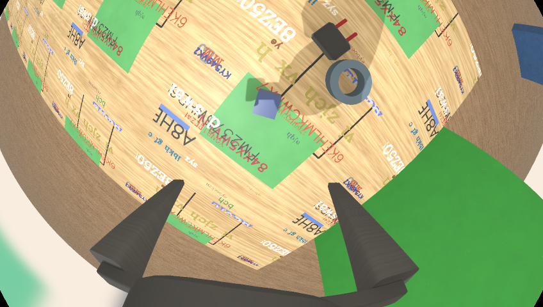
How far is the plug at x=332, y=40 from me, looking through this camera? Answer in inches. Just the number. 6
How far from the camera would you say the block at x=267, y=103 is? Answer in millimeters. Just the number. 190
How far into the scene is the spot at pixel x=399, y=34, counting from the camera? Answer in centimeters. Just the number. 17
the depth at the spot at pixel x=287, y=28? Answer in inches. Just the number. 7
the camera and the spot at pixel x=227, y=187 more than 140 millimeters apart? yes
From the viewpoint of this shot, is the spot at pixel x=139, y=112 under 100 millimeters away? no
